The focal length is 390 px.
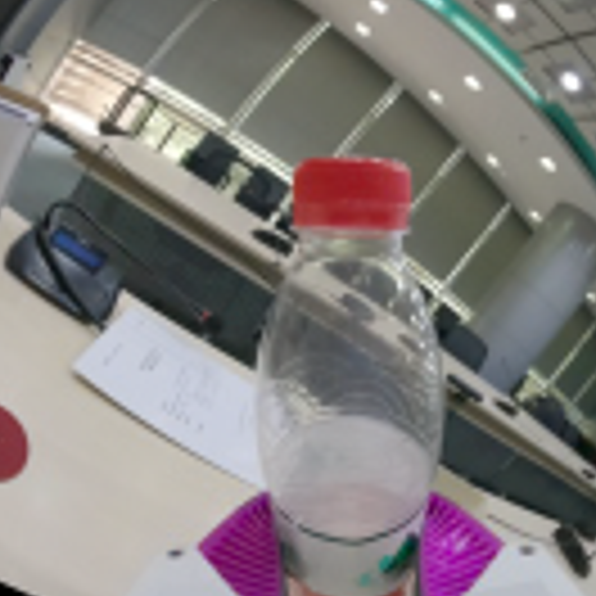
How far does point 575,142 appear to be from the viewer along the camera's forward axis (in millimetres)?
2723

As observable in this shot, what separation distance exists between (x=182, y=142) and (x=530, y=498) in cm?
519.6

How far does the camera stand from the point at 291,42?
4.145 meters

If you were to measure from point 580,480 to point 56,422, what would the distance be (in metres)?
3.426

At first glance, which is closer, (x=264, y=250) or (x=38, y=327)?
(x=38, y=327)

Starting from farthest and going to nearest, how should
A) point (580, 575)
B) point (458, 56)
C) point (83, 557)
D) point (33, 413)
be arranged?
point (458, 56) → point (580, 575) → point (33, 413) → point (83, 557)

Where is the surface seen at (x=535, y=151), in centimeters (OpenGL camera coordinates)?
(247.5, 167.1, -348.9)

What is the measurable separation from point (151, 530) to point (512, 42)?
3.372 meters

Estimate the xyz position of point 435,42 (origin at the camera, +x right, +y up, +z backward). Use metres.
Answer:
(1.199, 2.497, -3.018)

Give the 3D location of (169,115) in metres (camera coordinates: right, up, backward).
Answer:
(-1.600, 2.212, -4.207)

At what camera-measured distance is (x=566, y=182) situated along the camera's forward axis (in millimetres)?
3486

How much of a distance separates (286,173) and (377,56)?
193.0 centimetres

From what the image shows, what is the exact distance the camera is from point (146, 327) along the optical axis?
0.585m

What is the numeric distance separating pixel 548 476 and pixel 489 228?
4.233 m

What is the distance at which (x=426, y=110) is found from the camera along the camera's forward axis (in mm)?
4807

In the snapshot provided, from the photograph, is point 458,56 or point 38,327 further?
point 458,56

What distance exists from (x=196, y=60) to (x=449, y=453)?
4.788 meters

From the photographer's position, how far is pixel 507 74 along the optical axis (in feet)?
8.499

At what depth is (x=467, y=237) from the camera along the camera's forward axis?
5.673 metres

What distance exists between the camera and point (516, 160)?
4.058m

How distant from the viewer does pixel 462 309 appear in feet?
20.066

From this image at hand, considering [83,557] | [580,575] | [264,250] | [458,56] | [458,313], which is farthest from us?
[458,313]

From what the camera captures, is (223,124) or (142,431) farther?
(223,124)
